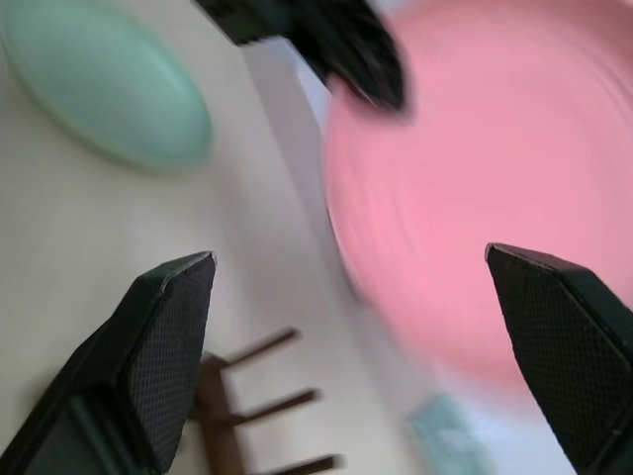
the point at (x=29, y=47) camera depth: 30.6 centimeters.
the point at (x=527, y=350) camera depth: 8.3 centimeters.
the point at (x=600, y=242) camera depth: 18.9 centimeters.
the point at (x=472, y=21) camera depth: 20.8 centimeters.
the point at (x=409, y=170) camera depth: 19.9 centimeters.
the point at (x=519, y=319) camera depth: 8.7 centimeters.
